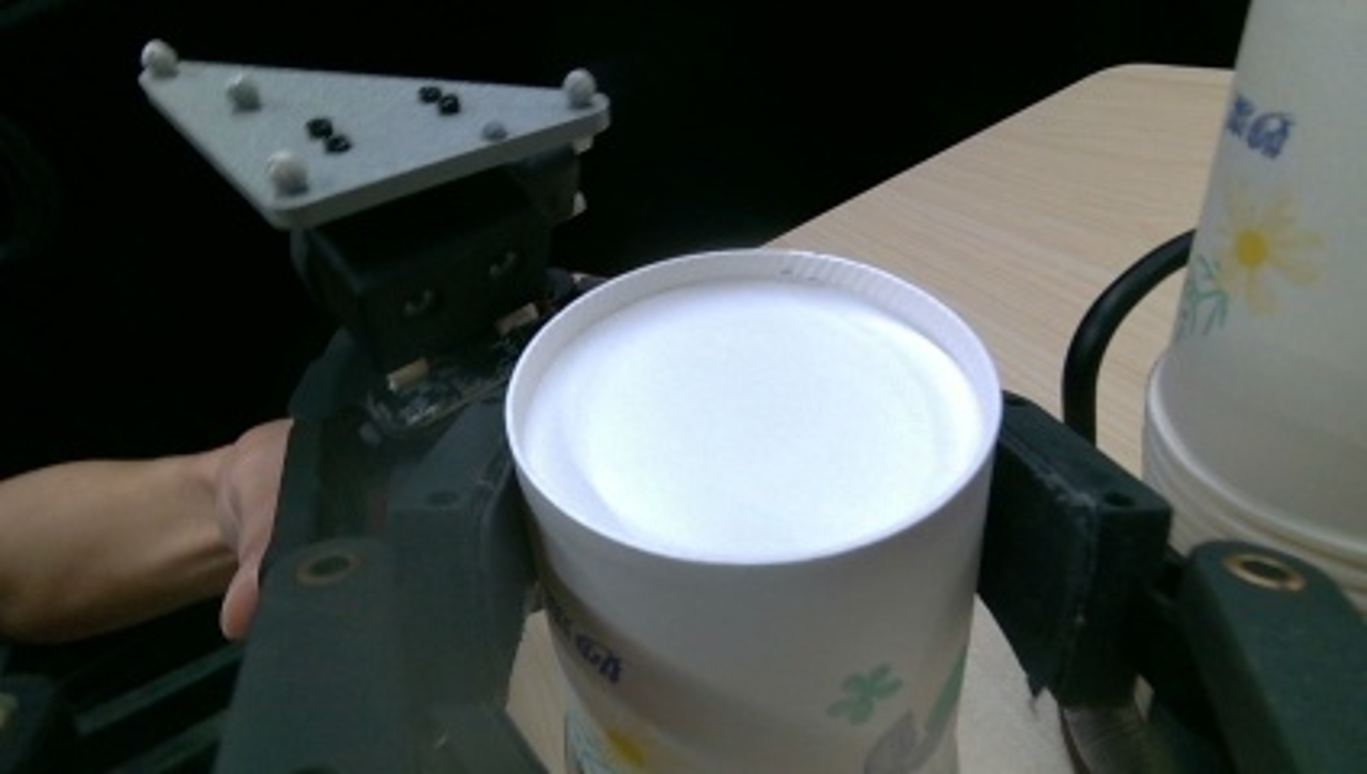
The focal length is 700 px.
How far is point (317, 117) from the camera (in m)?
0.125
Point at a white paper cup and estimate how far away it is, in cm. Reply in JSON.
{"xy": [756, 395], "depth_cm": 7.5}
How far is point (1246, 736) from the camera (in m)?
0.051
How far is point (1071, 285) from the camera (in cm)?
35.1
